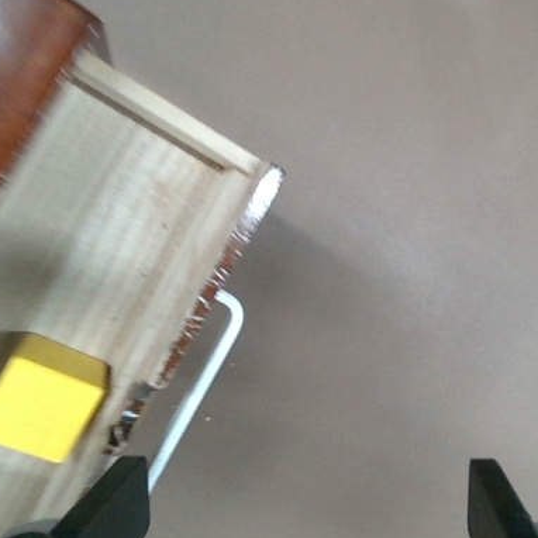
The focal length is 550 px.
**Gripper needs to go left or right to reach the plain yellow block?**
Left.

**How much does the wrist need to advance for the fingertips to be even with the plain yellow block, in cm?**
13.0cm.

